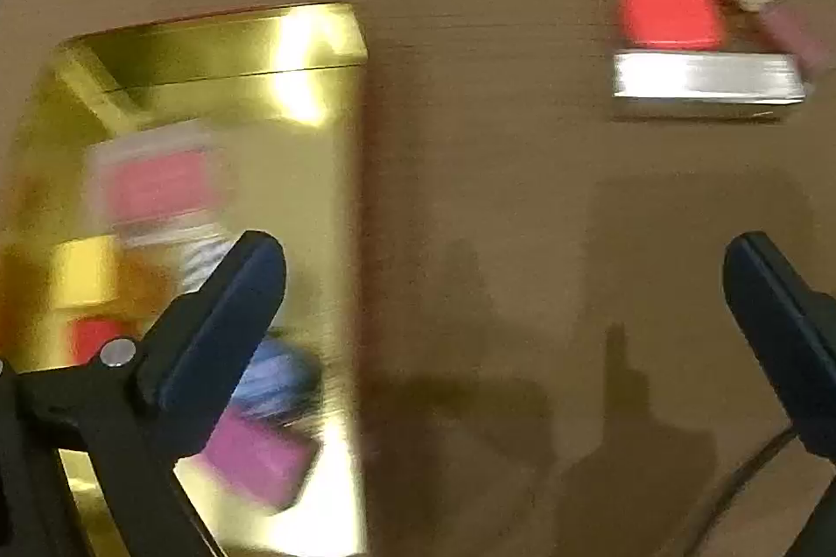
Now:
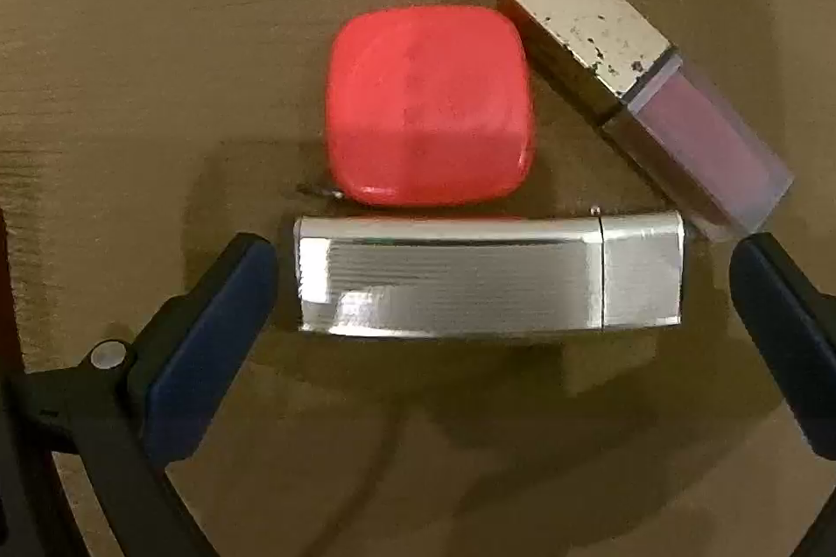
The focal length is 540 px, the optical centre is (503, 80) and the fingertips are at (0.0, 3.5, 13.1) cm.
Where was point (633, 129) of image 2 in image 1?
[763, 24]
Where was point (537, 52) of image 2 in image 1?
out of view
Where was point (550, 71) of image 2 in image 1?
[724, 1]
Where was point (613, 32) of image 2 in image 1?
out of view
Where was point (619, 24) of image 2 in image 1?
out of view
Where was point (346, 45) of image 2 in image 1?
out of view
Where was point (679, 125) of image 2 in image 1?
[784, 26]
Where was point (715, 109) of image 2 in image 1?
[800, 22]
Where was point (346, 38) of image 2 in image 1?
out of view
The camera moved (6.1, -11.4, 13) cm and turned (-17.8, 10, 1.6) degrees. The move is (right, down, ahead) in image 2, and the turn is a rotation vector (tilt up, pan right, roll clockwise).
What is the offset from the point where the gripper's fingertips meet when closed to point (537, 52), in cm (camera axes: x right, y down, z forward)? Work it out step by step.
Same point in image 1: out of view, so can't triangulate
Depth by eye ≈ 14.9 cm
Right of the camera = (x − centre x) × depth ÷ focal length = (537 − 503) × 14.9 ÷ 540 = 0.9 cm
Down from the camera = (y − centre y) × depth ÷ focal length = (52 − 80) × 14.9 ÷ 540 = -0.8 cm
From the fingertips = (right, down, depth) − fingertips = (0.9, -0.8, 14.9) − (0.0, 3.5, 13.1) = (0.9, -4.3, 1.8) cm
Would closing now pinch that exact spot? no
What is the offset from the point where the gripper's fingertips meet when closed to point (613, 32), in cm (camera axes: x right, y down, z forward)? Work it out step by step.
Same point in image 1: out of view, so can't triangulate
Depth by eye ≈ 13.9 cm
Right of the camera = (x − centre x) × depth ÷ focal length = (613 − 503) × 13.9 ÷ 540 = 2.8 cm
Down from the camera = (y − centre y) × depth ÷ focal length = (32 − 80) × 13.9 ÷ 540 = -1.2 cm
From the fingertips = (right, down, depth) − fingertips = (2.8, -1.2, 13.9) − (0.0, 3.5, 13.1) = (2.8, -4.7, 0.8) cm
Would closing now pinch that exact spot? no
